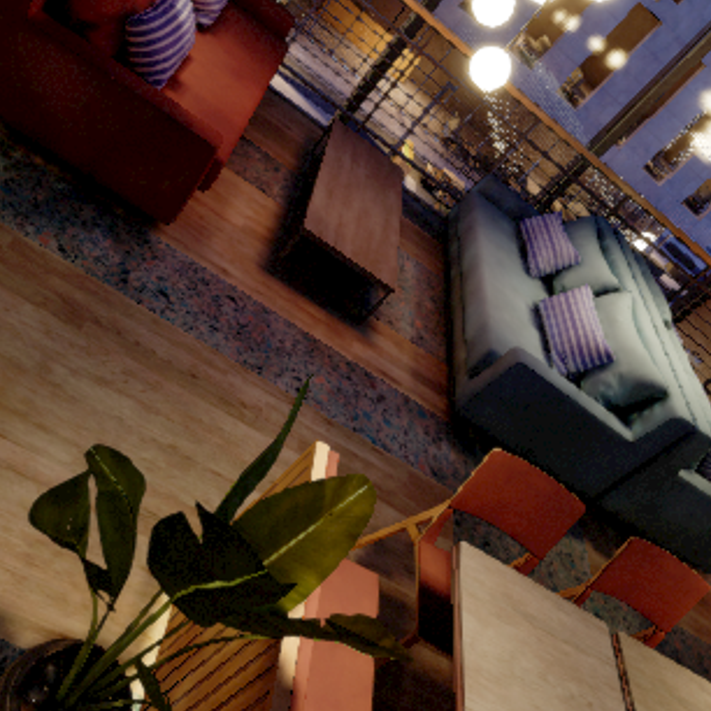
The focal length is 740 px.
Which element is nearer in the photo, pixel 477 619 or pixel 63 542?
pixel 63 542

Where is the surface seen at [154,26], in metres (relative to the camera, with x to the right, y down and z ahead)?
(-0.86, -1.42, 3.21)

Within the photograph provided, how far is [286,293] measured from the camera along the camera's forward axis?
393 cm

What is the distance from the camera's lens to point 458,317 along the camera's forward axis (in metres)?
4.60

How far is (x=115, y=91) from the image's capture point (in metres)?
3.09

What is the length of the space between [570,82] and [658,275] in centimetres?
1478

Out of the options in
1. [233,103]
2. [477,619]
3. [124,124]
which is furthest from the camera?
[233,103]

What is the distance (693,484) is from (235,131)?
3175mm

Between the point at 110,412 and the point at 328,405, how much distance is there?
1117mm

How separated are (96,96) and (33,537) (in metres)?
1.83

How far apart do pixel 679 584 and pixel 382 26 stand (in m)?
29.3

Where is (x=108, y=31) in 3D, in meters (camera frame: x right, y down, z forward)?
(-1.05, -1.38, 3.17)

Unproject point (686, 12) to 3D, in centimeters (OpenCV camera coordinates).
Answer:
(970, -1002, 2119)

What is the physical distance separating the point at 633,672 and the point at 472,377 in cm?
195

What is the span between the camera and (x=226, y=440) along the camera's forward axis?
299 cm

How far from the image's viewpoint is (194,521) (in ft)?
8.68

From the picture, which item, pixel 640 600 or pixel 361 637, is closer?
pixel 361 637

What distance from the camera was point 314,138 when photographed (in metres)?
5.46

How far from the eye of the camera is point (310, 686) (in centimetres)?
198

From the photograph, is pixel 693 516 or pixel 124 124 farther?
pixel 693 516

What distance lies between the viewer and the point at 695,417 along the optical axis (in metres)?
4.04

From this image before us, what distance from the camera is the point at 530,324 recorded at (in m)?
4.50

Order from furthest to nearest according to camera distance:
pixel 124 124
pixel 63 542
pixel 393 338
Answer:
pixel 393 338 > pixel 124 124 > pixel 63 542
